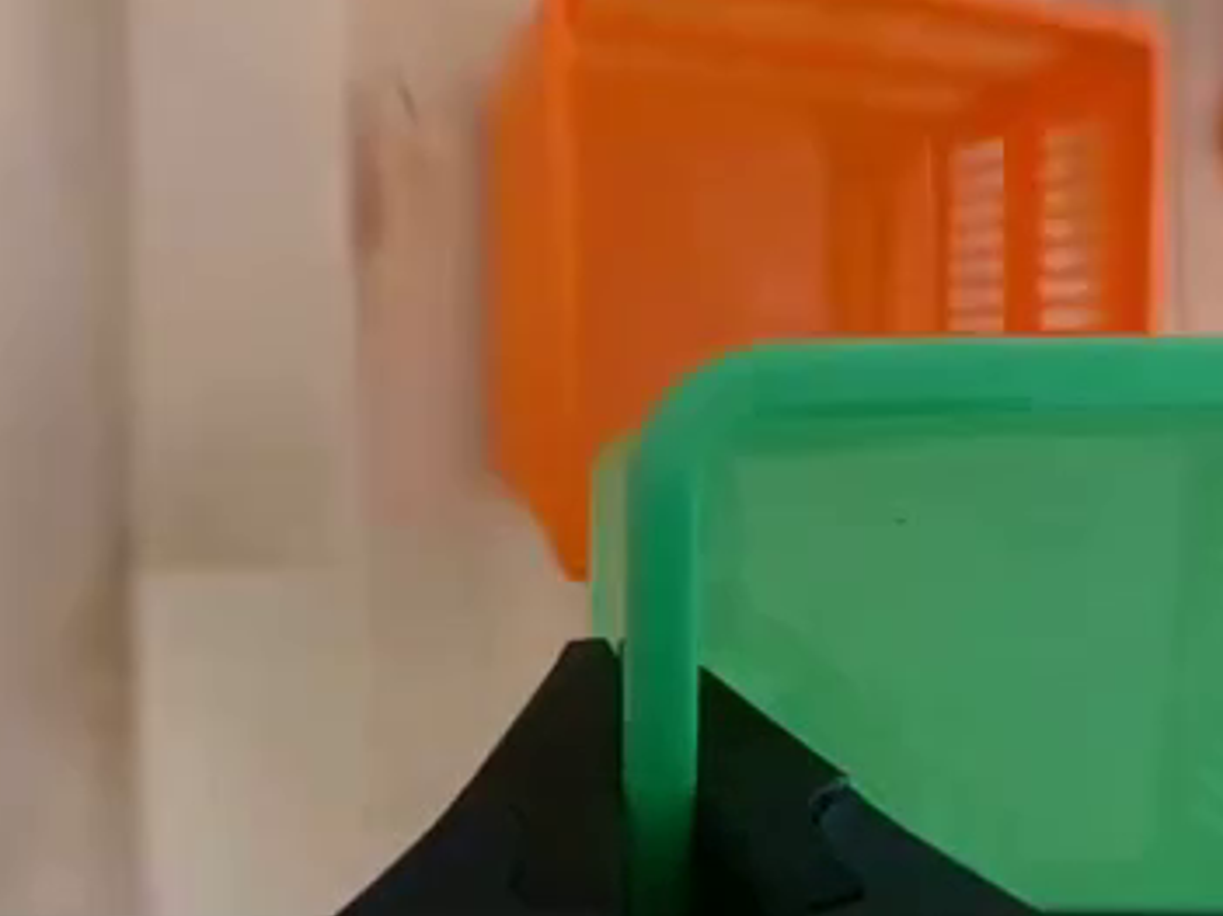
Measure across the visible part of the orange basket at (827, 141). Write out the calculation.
True size ≈ 14.8 cm
Edges: (491, 245), (1153, 256)
Apparent size = sqrt((1153 - 491)^2 + (256 - 245)^2) = 662 px
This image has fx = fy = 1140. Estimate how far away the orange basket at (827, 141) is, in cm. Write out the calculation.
Distance from the camera = focal length * true size / apparent size = 1140 * 14.8 / 662 = 25.5 cm
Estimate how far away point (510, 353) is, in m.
0.23
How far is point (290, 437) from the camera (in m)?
0.22
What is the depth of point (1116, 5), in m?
0.31
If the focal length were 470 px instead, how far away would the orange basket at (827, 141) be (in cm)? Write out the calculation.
Distance from the camera = focal length * true size / apparent size = 470 * 14.8 / 662 = 10.5 cm
